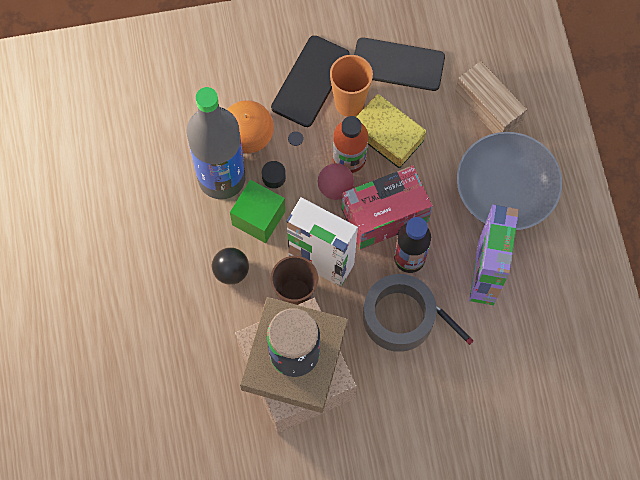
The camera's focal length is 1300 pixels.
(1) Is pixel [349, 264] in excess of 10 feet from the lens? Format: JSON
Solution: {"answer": false}
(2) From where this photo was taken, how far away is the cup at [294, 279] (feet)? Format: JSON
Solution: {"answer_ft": 6.5}
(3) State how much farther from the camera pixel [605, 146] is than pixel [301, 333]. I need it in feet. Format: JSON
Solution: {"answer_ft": 4.0}
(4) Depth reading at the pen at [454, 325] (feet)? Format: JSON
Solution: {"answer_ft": 6.4}
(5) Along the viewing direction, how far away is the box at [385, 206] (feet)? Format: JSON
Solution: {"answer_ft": 6.4}
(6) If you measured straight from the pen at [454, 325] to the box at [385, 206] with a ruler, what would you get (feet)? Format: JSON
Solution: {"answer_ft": 0.7}
